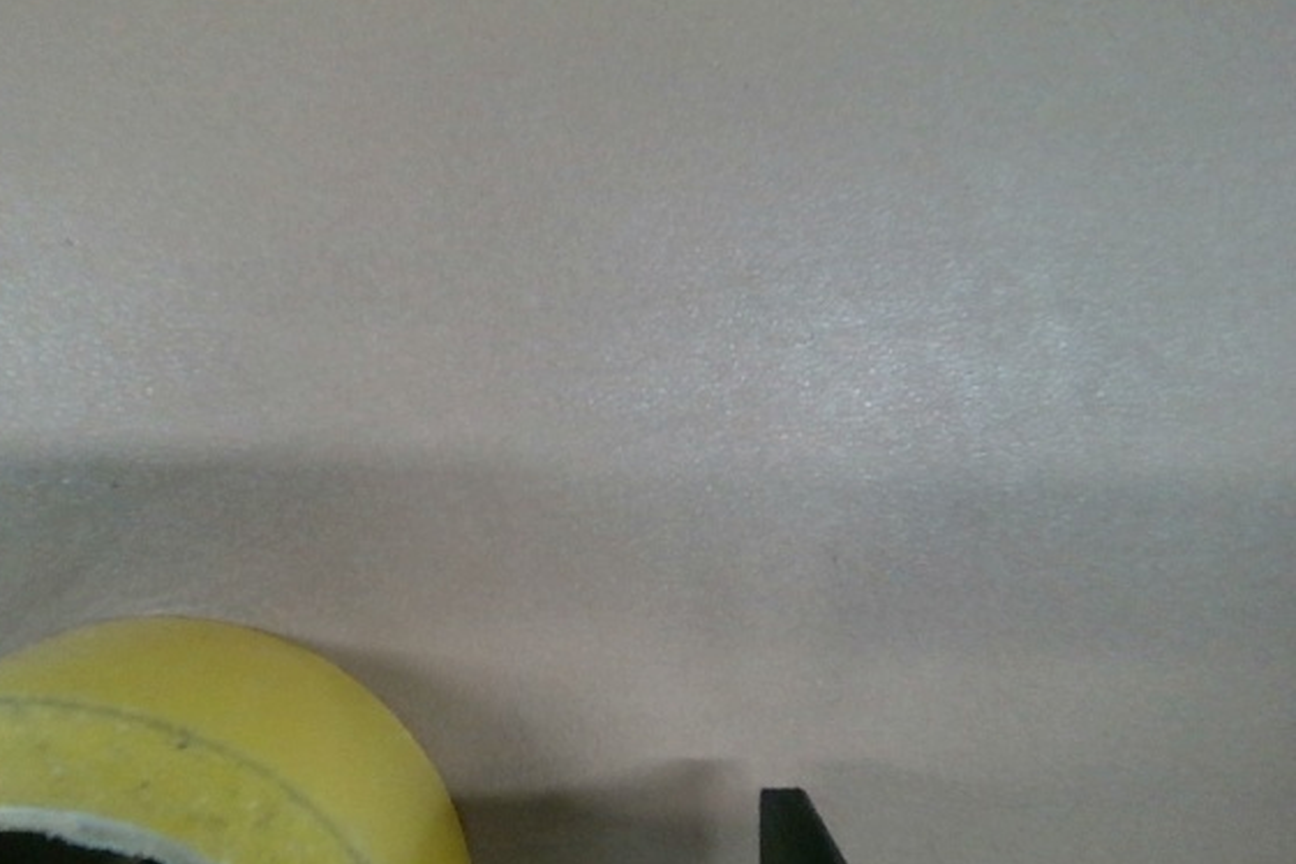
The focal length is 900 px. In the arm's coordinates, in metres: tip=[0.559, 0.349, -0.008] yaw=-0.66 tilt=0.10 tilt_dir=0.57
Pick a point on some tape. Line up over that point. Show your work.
Tape: pixel (190, 745)
Going straight down, the gripper lands at: (503, 809)
Gap right in the picture ~ -0.035 m
Gap up in the picture ~ 0.029 m
Picture right, in the arm's axes = (cos(yaw), sin(yaw)) = (cos(-0.66), sin(-0.66)) = (0.790, -0.613)
Picture up, in the arm's axes = (-sin(yaw), cos(yaw)) = (0.613, 0.790)
Move = gap right * picture right + gap up * picture up = -0.035 * (0.790, -0.613) + 0.029 * (0.613, 0.790) = (-0.010, 0.044) m
Goal = tip + move = (0.559, 0.349) + (-0.010, 0.044) = (0.549, 0.393) m
Length of the move = sqrt((-0.010)**2 + 0.044**2) = 0.045 m
Lined up before the move (within 0.02 m)? 0.045 >= 0.02, so no
